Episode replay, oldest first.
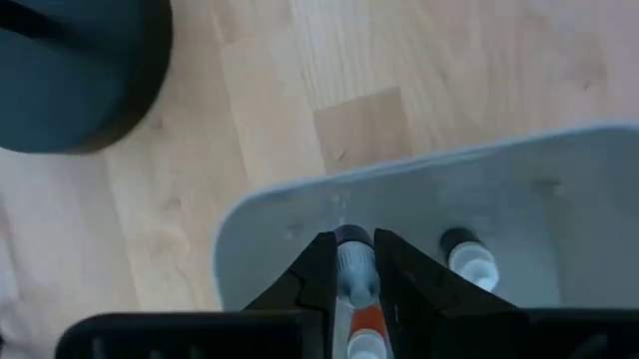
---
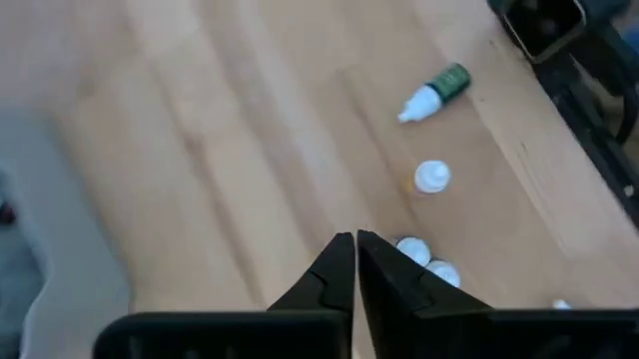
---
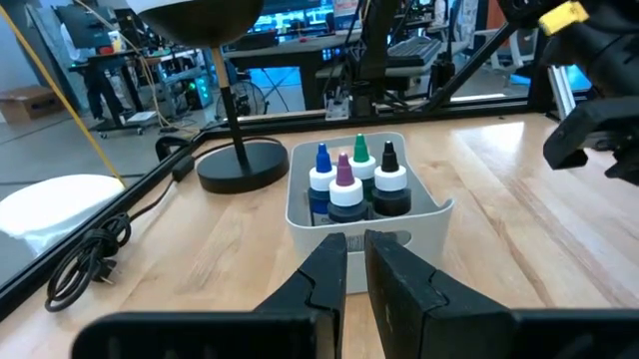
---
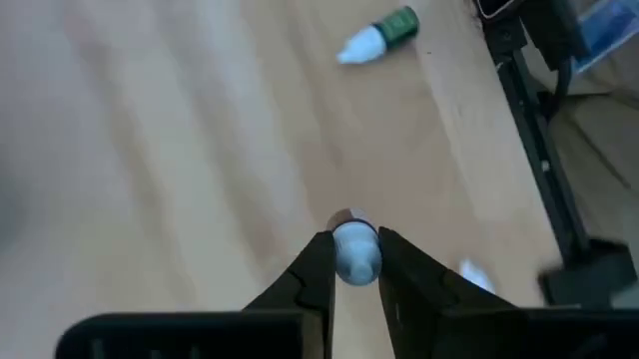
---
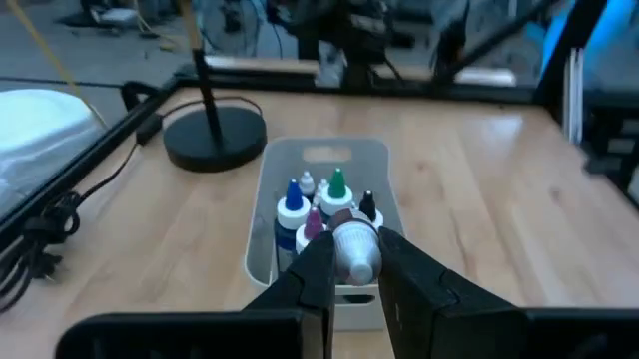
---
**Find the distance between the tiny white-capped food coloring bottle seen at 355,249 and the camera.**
94 millimeters

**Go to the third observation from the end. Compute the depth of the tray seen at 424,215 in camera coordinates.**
249 millimeters

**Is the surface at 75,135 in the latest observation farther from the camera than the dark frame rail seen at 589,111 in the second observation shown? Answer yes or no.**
yes

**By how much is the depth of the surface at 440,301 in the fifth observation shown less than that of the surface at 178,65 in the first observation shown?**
129 millimeters

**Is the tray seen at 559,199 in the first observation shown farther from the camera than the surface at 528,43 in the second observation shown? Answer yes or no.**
no

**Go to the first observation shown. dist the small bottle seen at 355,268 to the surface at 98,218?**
196 millimeters

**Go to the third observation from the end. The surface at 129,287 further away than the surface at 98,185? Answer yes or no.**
no

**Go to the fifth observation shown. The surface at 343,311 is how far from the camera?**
258 millimeters

